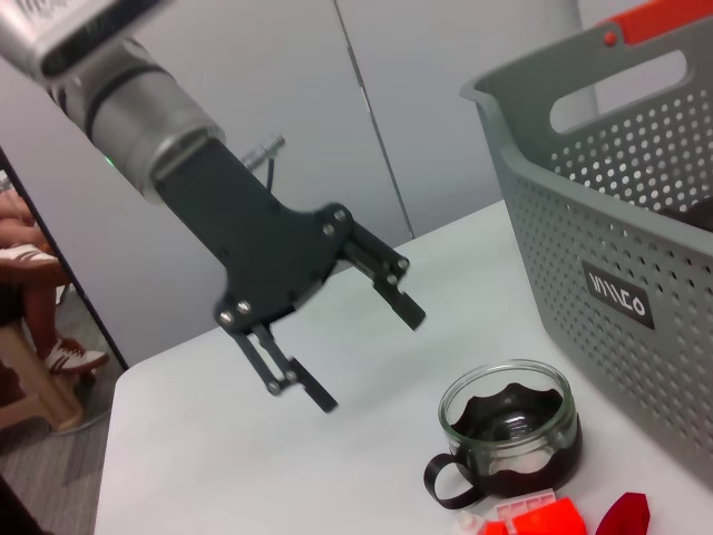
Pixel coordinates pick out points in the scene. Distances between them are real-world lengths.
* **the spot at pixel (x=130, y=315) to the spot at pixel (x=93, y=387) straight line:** 1863 millimeters
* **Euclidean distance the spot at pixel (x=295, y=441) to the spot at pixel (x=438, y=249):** 287 millimeters
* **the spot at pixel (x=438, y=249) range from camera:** 707 millimeters
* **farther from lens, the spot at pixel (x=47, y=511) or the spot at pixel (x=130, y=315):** the spot at pixel (x=47, y=511)
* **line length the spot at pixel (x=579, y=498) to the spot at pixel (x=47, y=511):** 1923 millimeters
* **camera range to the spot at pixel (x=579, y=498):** 365 millimeters
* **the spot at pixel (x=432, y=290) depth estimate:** 628 millimeters
